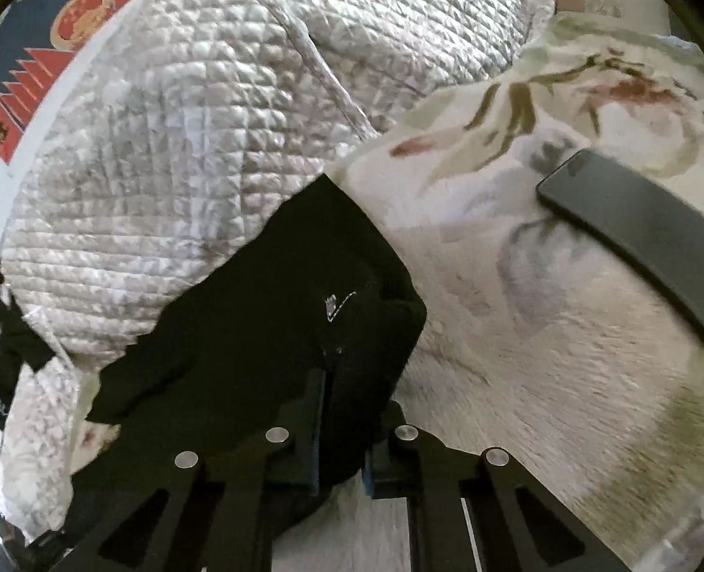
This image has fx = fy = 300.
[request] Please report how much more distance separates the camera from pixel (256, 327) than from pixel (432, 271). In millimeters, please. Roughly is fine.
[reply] Looks like 50 millimetres.
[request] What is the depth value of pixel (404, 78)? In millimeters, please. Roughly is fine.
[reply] 378 millimetres from the camera.
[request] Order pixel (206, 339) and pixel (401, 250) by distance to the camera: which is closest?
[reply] Pixel (401, 250), I think.
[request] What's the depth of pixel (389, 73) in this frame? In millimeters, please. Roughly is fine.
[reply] Approximately 371 millimetres.
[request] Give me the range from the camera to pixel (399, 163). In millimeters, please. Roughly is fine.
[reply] Somewhere near 287 millimetres.
